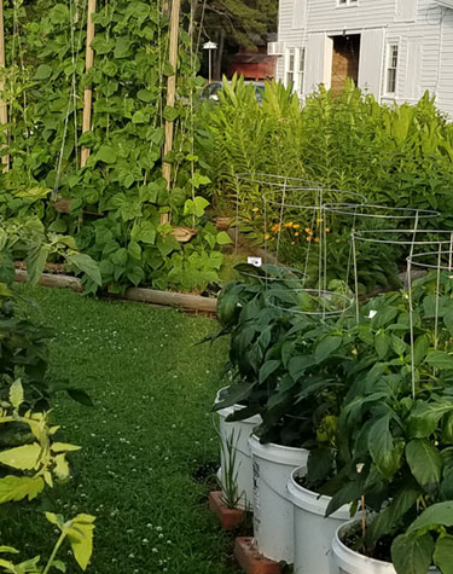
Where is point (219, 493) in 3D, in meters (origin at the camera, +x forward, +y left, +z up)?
(4.51, 0.03, -0.85)

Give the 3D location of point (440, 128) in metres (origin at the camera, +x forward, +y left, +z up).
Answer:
(11.40, -2.18, 1.61)

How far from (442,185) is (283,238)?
169 centimetres

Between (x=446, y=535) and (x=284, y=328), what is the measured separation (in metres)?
1.76

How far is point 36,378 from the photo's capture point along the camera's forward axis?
3419 mm

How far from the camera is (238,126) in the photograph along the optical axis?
1074 centimetres

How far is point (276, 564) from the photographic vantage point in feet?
12.5

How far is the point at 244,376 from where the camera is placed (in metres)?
4.12

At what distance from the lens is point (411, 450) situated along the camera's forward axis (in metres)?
2.59

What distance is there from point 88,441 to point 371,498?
2493 mm

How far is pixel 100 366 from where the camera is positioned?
6375 mm

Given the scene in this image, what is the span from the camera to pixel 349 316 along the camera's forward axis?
4.12 m

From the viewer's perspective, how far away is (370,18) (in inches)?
1046

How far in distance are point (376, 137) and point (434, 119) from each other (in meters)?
1.70

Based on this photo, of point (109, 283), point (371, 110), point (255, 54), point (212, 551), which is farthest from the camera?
point (255, 54)

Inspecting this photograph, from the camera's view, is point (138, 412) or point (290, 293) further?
point (138, 412)

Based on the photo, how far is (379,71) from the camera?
26310 mm

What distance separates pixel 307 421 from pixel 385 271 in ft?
15.6

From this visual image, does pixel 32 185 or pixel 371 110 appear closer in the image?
pixel 32 185

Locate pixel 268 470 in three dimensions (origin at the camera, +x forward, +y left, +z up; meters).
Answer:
(3.76, -0.14, -0.62)

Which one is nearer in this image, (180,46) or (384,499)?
(384,499)

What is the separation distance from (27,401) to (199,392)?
2854 mm

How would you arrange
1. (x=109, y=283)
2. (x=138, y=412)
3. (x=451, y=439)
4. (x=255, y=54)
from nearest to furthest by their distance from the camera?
(x=451, y=439) → (x=138, y=412) → (x=109, y=283) → (x=255, y=54)
